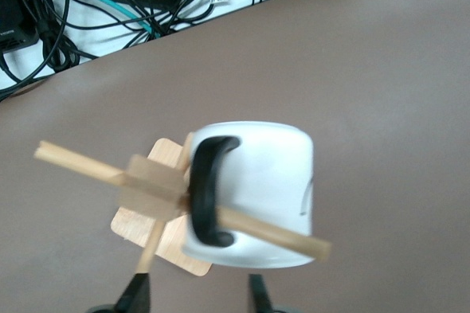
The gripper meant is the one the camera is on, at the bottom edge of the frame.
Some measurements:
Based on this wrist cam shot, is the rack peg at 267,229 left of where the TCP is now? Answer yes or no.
No.
